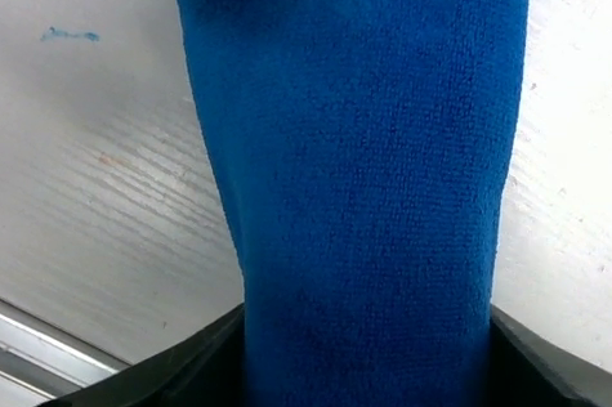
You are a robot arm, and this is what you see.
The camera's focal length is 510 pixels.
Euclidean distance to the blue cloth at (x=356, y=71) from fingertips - 0.072 m
